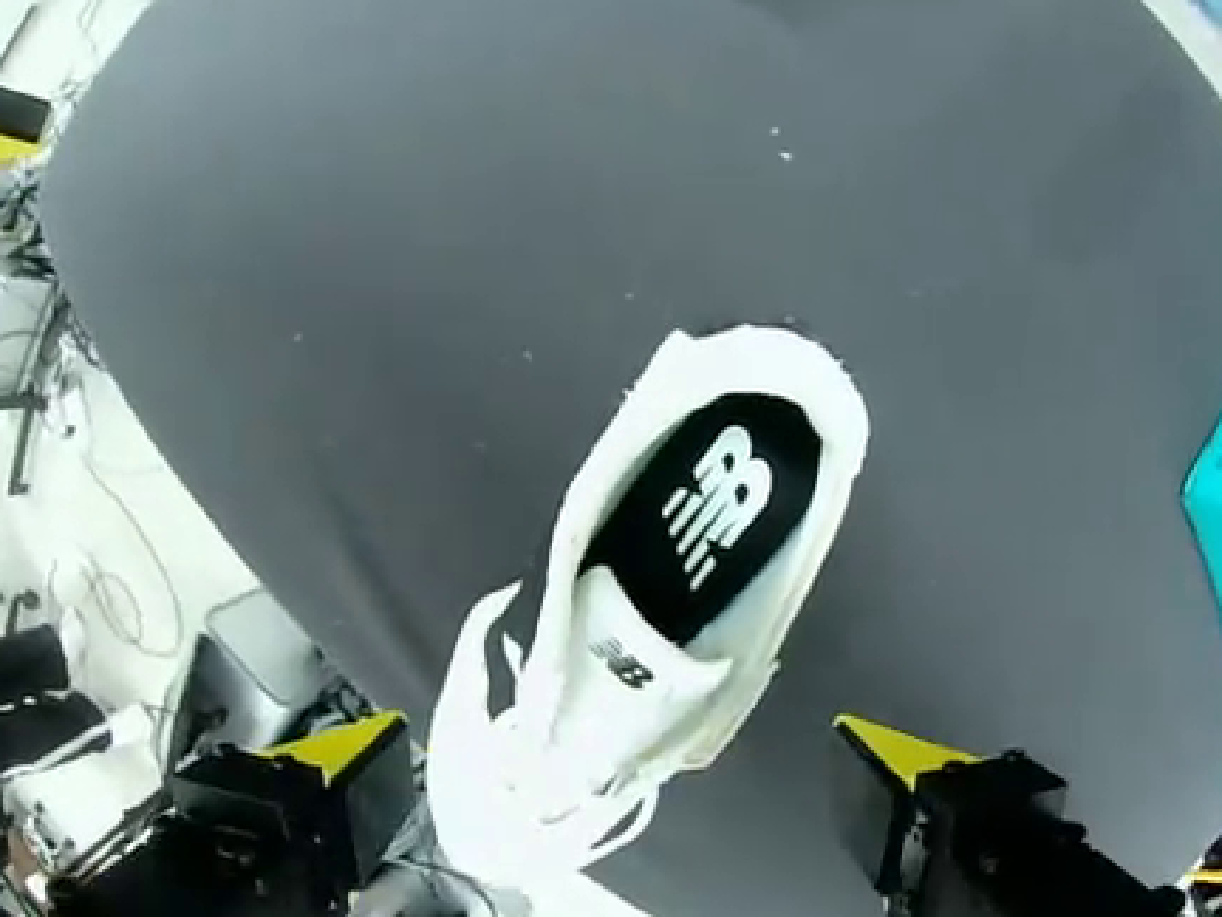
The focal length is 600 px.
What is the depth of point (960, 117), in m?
0.220
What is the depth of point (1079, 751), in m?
0.273
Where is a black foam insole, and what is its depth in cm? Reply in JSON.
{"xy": [717, 499], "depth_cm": 22.2}
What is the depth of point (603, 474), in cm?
19.2
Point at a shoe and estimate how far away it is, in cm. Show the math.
Location: (609, 669)
Endpoints: (550, 543), (761, 695)
Apparent span = sqrt((761 - 550)^2 + (695 - 543)^2) = 260 px
Real span: about 8.4 cm
Distance from the camera = focal length * real span / apparent span = 600 * 8.4 / 260 = 19.4 cm
